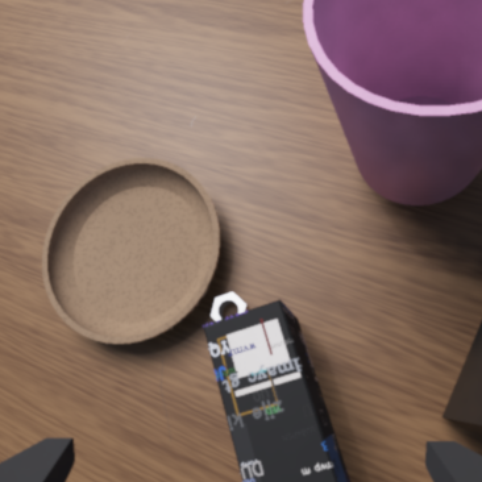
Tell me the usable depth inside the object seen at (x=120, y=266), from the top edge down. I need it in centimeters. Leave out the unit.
1
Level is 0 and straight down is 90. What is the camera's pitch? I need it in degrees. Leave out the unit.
68
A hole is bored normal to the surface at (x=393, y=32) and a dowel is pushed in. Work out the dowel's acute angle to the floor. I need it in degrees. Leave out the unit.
7
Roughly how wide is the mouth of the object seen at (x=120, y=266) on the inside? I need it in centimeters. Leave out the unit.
10
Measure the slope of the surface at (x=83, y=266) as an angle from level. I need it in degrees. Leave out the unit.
0
